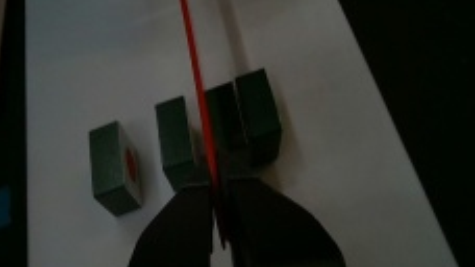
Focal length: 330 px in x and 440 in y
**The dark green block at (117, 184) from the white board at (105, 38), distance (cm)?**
10.9 cm

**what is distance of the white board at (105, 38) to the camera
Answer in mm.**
269 mm

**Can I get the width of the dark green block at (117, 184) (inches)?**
1.1 in

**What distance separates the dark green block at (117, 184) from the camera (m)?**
0.204 m

